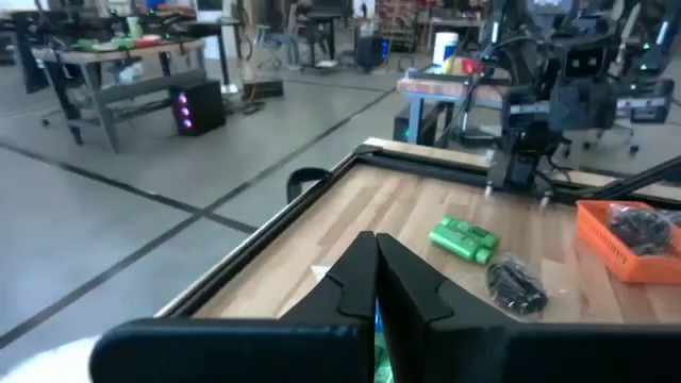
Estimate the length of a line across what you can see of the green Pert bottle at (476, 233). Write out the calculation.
True span ≈ 9.6 cm
Edges: (444, 217), (497, 244)
Span in pixels = √((497 - 444)² + (244 - 217)²) = 59 px
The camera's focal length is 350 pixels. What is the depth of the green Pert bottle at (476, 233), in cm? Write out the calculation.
Distance = focal length × true span / span in pixels = 350 × 9.6 / 59 = 56.9 cm
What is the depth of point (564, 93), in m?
0.459
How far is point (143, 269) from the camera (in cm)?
182.5
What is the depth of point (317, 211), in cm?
67.2
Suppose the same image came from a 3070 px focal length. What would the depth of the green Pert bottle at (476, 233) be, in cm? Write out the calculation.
Distance = focal length × true span / span in pixels = 3070 × 9.6 / 59 = 499.5 cm
